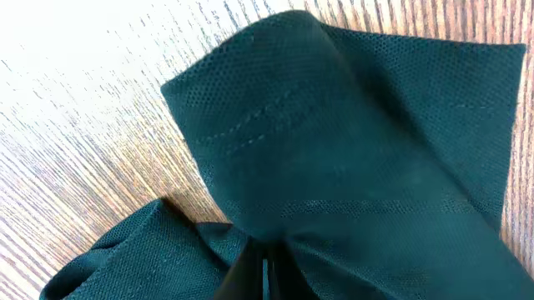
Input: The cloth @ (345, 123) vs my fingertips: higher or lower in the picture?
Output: higher
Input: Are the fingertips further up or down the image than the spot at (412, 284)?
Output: up
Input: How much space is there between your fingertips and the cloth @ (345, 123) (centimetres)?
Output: 5.1
